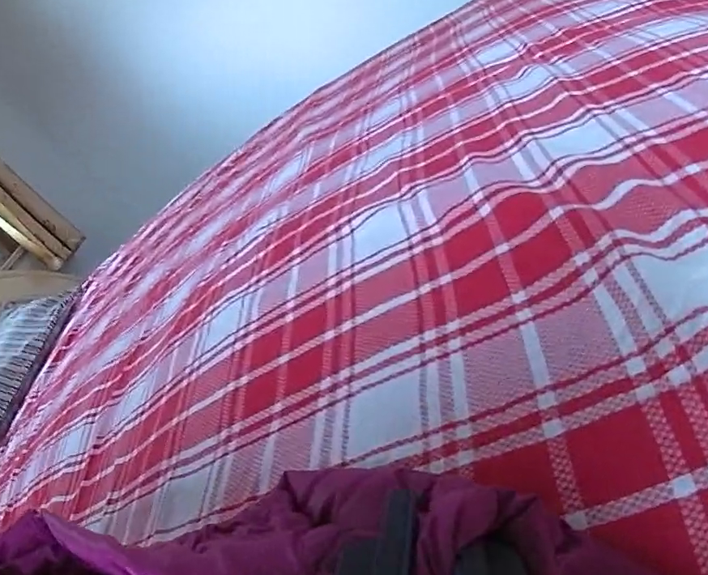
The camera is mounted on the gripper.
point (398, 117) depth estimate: 0.597 metres
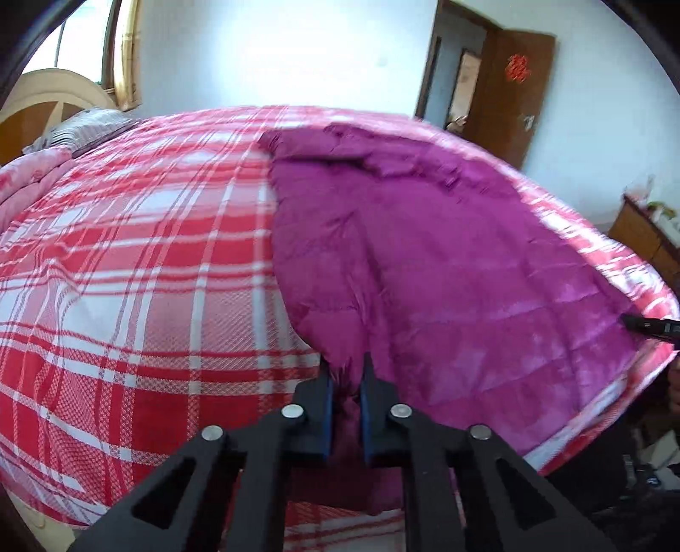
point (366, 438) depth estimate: 0.070 metres
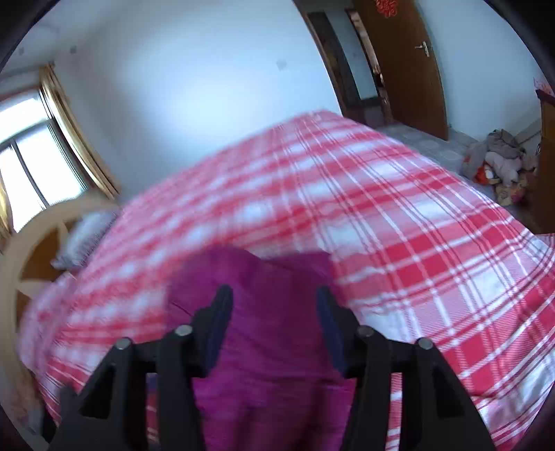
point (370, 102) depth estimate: 3.094 metres
